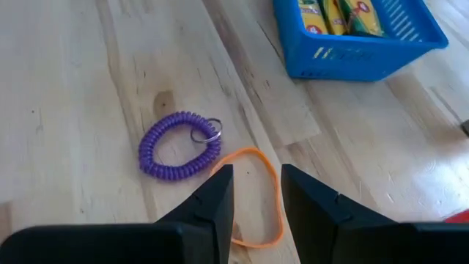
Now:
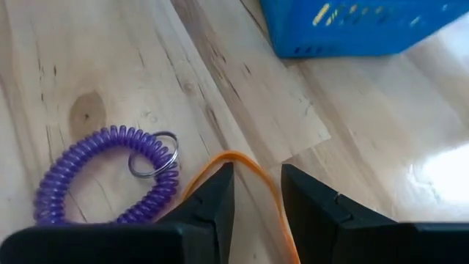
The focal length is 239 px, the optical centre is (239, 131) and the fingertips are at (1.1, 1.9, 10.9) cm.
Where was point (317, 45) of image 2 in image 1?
[316, 71]
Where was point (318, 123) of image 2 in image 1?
[313, 123]
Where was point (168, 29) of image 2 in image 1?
[217, 54]
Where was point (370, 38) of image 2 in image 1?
[354, 71]
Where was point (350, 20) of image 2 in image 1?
[337, 57]
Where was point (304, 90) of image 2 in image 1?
[306, 100]
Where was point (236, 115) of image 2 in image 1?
[258, 112]
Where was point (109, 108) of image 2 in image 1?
[178, 101]
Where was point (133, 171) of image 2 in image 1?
[193, 139]
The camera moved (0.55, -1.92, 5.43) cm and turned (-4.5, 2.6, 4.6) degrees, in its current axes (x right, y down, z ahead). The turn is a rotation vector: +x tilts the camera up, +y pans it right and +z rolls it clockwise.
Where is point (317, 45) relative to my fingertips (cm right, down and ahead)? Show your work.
Match in image 1: (316, 71)
Lens distortion: small
With the camera's turn undone = (316, 71) rotated by (4.5, -2.6, -4.6) degrees = (300, 46)
Shift in x = 300 - 317 = -17 px
Pixels from centre = 300 - 239 = 61 px
Depth = (focal length * move right - pixels from centre * move ahead) / shift = (239 * 0.55 - 61 * 5.43) / (-17) = (131.45 - 331.23) / (-17) = -199.78 / (-17) = 11.8 cm
Right of the camera = (x - centre x) * depth / focal length = (317 - 239) * 11.8 / 239 = 3.9 cm
Down from the camera = (y - centre y) * depth / focal length = (45 - 131) * 11.8 / 239 = -4.2 cm
Offset = (right, down, depth) - fingertips = (3.9, -4.2, 11.8) - (1.1, 1.9, 10.9) = (2.8, -6.1, 0.9) cm
If I closed now, would that point be between the fingertips? no
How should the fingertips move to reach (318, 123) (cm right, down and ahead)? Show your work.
Match in image 1: (313, 123)
Lens distortion: small
With the camera's turn undone = (313, 123) rotated by (4.5, -2.6, -4.6) degrees = (300, 99)
Shift in y = 99 - 123 = -24 px
Pixels from centre = 99 - 131 = -32 px
Depth = (focal length * move down - pixels from centre * move ahead) / shift = (239 * (-1.92) - (-32) * 5.43) / (-24) = (-458.88 - (-173.76)) / (-24) = -285.12 / (-24) = 11.9 cm
Right of the camera = (x - centre x) * depth / focal length = (318 - 239) * 11.9 / 239 = 3.9 cm
Down from the camera = (y - centre y) * depth / focal length = (123 - 131) * 11.9 / 239 = -0.4 cm
Offset = (right, down, depth) - fingertips = (3.9, -0.4, 11.9) - (1.1, 1.9, 10.9) = (2.8, -2.3, 1.0) cm
If I closed now, would that point be between the fingertips? no
